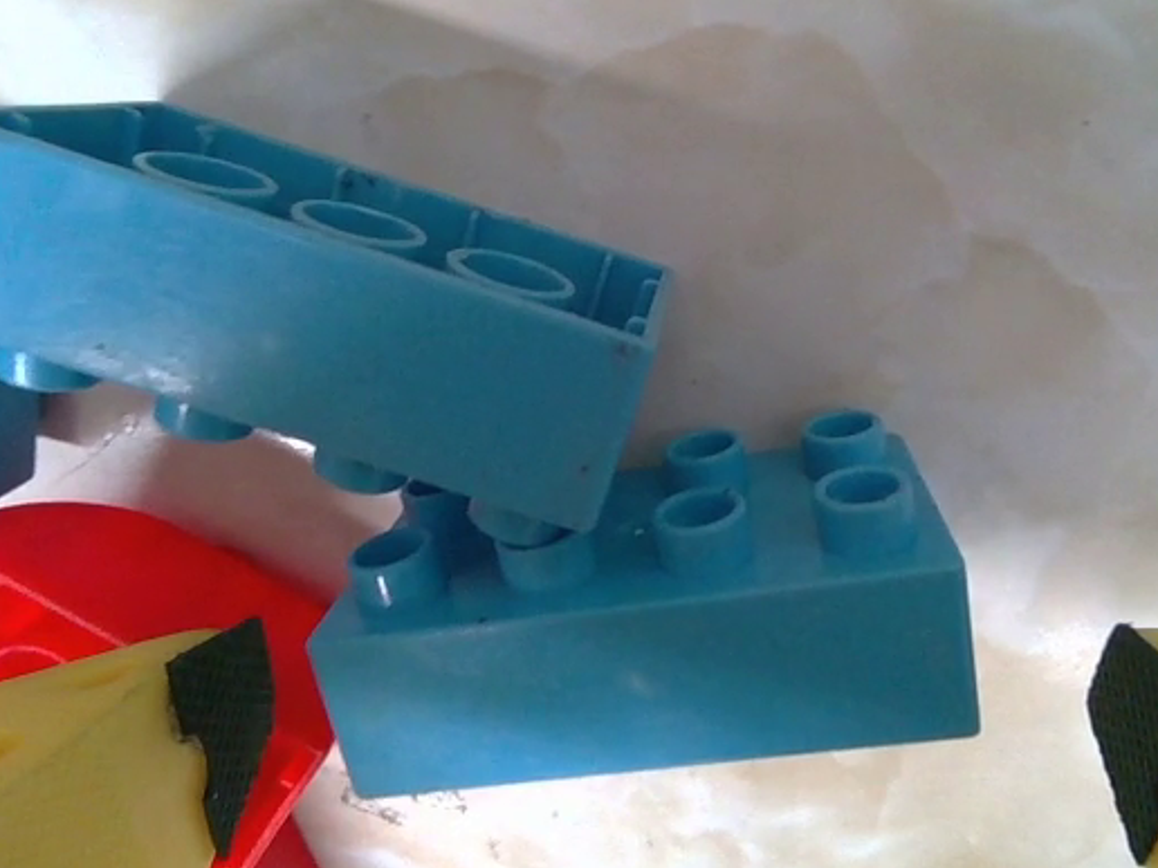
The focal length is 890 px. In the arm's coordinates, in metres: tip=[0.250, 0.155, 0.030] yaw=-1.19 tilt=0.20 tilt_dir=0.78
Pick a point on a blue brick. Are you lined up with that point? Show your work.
Blue brick: at (672, 635)
Going straight down, the gripper lands at: (677, 674)
Error right in the picture ≈ 0.000 m
Error up in the picture ≈ 0.011 m
Picture right, in the arm's axes = (cos(yaw), sin(yaw)) = (cos(-1.19), sin(-1.19)) = (0.372, -0.928)
Picture up, in the arm's axes = (-sin(yaw), cos(yaw)) = (0.928, 0.372)
Move = error right · picture right + error up · picture up = 0.000 · (0.372, -0.928) + 0.011 · (0.928, 0.372) = (0.010, 0.004) m
Target = tip + move = (0.250, 0.155) + (0.010, 0.004) = (0.260, 0.159) m
Length of the move = √(0.010² + 0.004²) = 0.011 m
Lined up (within 0.02 m)? 0.011 < 0.02, so yes
